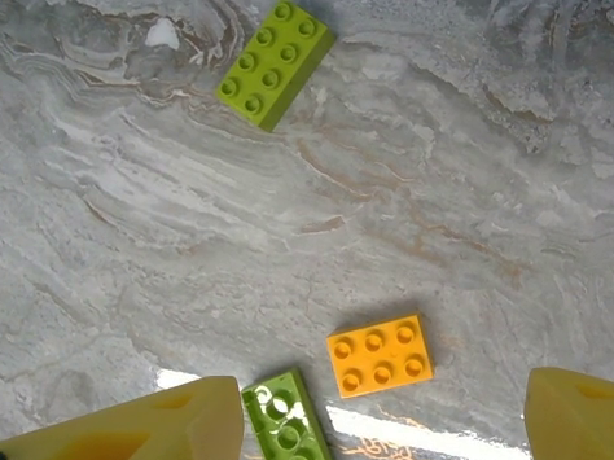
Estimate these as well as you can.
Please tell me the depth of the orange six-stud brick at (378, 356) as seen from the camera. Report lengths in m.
0.249 meters.
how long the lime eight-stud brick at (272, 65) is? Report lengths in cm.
6.3 centimeters.
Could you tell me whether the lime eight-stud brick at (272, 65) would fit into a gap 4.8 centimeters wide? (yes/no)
Yes.
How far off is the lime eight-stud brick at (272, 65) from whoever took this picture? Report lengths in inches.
10.4 inches.
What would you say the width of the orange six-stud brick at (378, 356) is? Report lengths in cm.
3.1 centimeters.
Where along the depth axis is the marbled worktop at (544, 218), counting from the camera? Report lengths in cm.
25.8 centimeters.
